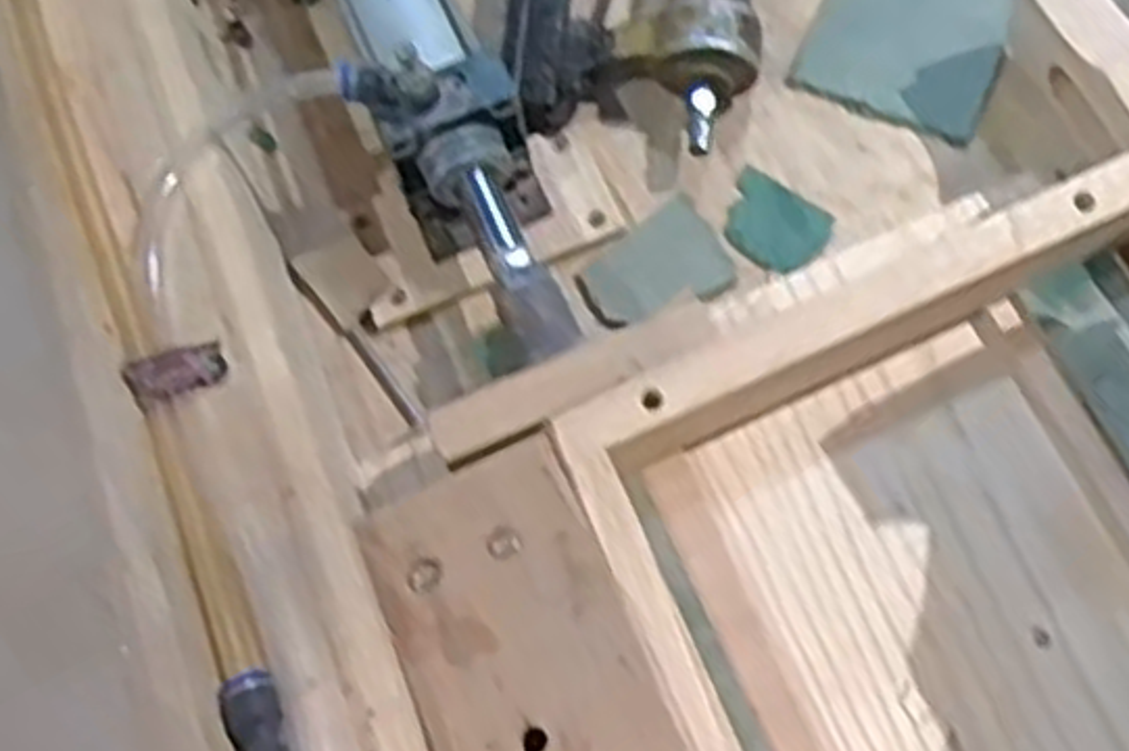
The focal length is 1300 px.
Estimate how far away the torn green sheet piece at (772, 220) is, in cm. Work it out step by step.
Edge pixels: (737, 182), (831, 239)
Actual size ~ 5.1 cm
Size in pixels = sqrt((831 - 737)**2 + (239 - 182)**2) = 110 px
Depth = focal length * actual size / size in pixels = 1300 * 5.1 / 110 = 60.3 cm
